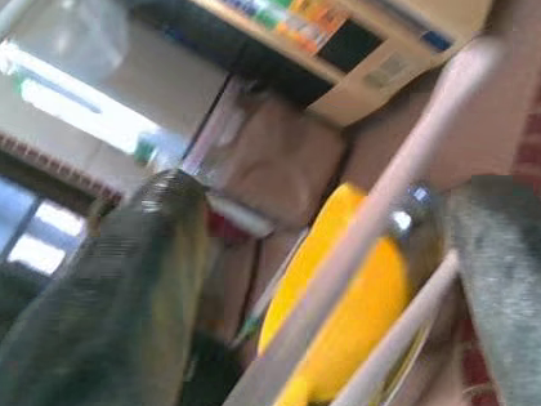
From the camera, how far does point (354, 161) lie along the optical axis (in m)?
0.51

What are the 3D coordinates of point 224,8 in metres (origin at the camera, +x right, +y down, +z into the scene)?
(-0.038, -0.161, 0.415)

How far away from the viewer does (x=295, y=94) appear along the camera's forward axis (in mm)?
504

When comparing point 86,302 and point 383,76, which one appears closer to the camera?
point 86,302

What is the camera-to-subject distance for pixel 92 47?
20.15 inches

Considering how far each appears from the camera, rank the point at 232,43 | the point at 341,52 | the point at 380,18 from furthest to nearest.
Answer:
the point at 232,43
the point at 341,52
the point at 380,18

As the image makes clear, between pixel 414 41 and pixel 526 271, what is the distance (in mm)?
312

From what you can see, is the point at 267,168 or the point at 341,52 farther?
the point at 267,168

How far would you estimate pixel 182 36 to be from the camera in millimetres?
509

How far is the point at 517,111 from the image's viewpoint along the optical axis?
0.28 meters

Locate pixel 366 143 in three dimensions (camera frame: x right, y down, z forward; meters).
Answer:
(0.096, -0.060, 0.499)

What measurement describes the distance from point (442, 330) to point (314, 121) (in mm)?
319

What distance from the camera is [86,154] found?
905 mm

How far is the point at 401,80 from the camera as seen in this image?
1.295ft

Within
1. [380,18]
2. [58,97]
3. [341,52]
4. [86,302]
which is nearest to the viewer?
[86,302]

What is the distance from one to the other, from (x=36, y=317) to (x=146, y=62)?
0.49 meters

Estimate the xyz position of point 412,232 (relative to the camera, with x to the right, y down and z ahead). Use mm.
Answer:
(76, 15, 270)

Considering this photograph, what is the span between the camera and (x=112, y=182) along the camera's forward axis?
0.91 metres

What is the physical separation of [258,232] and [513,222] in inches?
24.23

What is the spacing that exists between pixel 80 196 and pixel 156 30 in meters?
0.49

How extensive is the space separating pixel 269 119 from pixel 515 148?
0.899ft

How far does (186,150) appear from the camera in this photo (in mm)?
534

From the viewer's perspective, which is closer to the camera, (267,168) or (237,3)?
(237,3)
